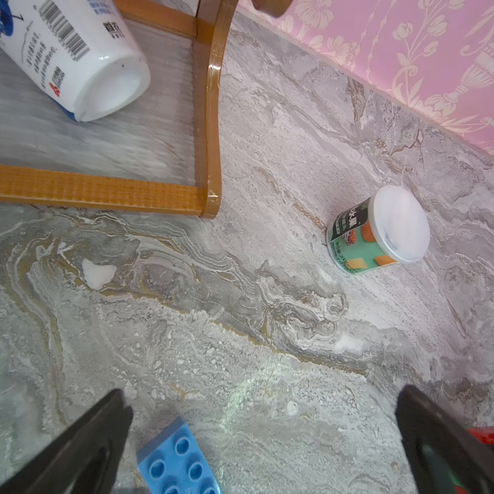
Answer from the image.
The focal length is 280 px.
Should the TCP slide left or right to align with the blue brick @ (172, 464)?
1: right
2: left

2

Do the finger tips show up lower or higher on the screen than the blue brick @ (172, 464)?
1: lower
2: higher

2

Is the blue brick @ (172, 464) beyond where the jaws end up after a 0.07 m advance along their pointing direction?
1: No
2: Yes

1

